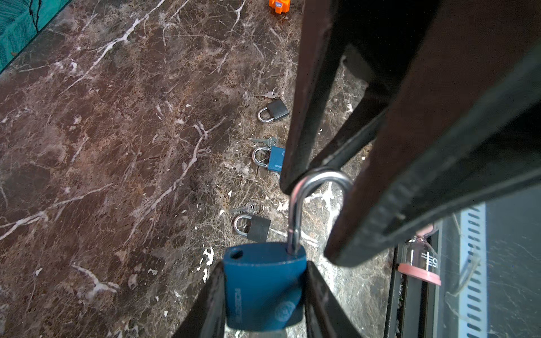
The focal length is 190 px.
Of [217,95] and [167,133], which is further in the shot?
[217,95]

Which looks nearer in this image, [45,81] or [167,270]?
[167,270]

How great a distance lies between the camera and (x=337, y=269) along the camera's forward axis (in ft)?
0.869

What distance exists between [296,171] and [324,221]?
0.231 metres

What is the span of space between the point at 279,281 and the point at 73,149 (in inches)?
14.94

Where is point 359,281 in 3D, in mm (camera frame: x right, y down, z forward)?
(131, 154, 262)

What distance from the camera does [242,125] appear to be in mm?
325

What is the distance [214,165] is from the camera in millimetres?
302

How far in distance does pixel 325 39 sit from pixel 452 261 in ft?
1.213

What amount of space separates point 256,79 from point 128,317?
380mm

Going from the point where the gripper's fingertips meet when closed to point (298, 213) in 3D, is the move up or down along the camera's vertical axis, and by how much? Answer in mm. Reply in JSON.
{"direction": "up", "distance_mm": 30}

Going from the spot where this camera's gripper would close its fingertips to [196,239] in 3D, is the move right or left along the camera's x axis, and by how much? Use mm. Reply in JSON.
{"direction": "left", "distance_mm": 96}

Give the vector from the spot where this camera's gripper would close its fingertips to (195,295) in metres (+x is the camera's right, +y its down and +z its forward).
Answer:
(-0.089, 0.111, 0.155)

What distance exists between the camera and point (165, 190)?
286mm

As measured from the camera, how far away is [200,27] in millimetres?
384

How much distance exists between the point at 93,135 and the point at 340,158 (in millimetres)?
382

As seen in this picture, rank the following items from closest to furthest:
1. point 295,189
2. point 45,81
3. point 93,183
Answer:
point 295,189, point 93,183, point 45,81

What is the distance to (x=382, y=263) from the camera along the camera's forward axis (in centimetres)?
27.0

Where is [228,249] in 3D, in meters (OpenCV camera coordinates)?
(-0.017, 0.039, 0.091)

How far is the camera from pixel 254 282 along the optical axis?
0.269 ft

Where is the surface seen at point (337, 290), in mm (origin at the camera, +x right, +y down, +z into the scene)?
(99, 162, 258)

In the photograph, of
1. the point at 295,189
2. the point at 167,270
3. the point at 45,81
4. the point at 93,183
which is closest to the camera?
the point at 295,189

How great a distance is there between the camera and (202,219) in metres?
0.277

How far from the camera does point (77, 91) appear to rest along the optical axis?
12.87 inches

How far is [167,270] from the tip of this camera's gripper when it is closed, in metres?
0.223

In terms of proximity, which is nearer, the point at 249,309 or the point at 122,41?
the point at 249,309

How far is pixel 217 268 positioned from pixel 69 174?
339mm
